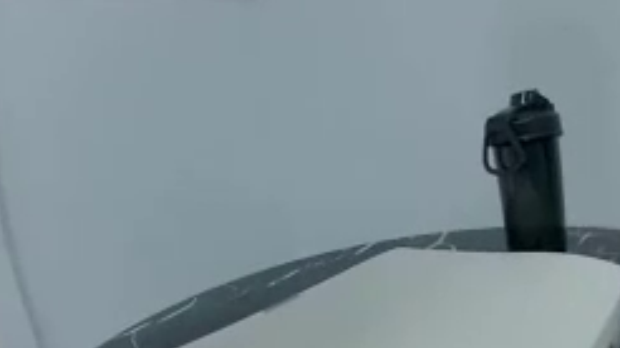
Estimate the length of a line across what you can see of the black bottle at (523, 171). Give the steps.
Real size ≈ 8.1 cm
Opposite edges: (490, 173), (561, 170)
Size in pixels = √((561 - 490)² + (173 - 170)²) = 71 px
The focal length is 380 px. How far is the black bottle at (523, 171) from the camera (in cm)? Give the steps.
Distance from the camera = focal length × real size / size in pixels = 380 × 8.1 / 71 = 43.4 cm
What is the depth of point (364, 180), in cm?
116.6
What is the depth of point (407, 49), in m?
0.957
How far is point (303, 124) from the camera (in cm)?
131.6
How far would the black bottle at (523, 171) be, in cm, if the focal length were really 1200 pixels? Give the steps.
Distance from the camera = focal length × real size / size in pixels = 1200 × 8.1 / 71 = 136.9 cm
